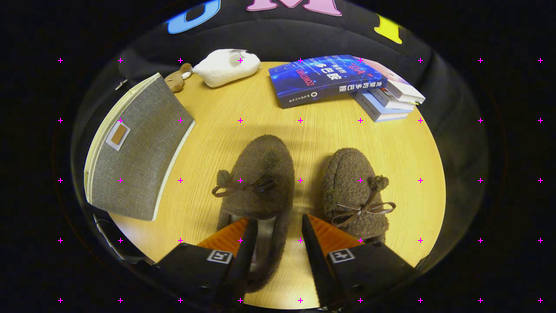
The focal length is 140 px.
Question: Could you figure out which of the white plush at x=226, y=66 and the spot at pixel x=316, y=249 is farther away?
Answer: The white plush at x=226, y=66 is the more distant one.

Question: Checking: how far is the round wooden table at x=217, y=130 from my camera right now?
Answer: Approximately 26.7 cm.

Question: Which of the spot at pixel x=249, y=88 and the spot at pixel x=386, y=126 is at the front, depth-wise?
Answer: Pretty sure it's the spot at pixel x=386, y=126.

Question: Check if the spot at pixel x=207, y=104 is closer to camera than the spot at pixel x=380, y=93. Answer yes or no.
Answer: No.

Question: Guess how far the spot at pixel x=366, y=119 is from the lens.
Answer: 26.7 cm, roughly.

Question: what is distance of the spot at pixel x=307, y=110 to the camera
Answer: 27.9 cm from the camera.

